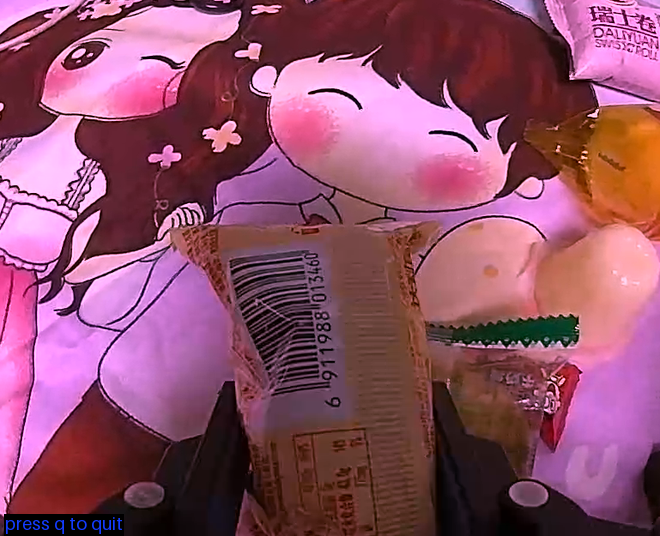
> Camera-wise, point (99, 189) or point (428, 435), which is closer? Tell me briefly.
That would be point (428, 435).
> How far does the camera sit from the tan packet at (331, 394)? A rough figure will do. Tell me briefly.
Roughly 91 millimeters from the viewpoint.
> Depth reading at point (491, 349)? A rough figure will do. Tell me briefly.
Roughly 146 millimeters.
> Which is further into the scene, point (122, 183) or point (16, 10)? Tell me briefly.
Point (16, 10), it's more distant.
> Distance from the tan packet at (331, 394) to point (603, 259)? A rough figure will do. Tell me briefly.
The distance is about 100 millimeters.
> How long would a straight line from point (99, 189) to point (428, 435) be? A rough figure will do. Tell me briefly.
approx 146 millimeters
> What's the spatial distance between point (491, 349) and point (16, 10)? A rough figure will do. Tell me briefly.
That's roughly 273 millimeters.
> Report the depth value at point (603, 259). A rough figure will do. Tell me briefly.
Estimated at 143 millimeters.
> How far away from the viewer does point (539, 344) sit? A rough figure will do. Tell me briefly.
Depth: 151 millimeters.
